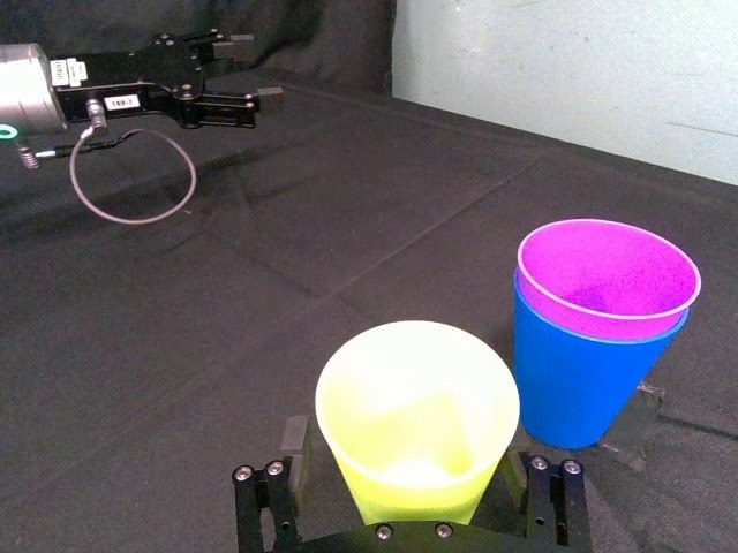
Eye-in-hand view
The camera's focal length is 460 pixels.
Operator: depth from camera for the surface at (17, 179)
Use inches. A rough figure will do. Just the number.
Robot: 19
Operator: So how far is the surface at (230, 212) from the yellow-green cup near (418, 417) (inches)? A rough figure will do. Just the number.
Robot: 12
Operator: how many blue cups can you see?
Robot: there is one blue cup.
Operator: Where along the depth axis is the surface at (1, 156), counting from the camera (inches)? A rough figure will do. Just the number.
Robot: 22
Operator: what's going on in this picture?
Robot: a gripper is around a yellow-green cup on a dark cloth, with a pink cup nested in a blue one to the right and another robot gripper at the upper left.
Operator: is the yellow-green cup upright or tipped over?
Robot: upright
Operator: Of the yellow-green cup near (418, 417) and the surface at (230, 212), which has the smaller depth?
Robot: yellow-green cup near (418, 417)
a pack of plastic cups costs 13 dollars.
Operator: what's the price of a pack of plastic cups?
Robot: 13 dollars
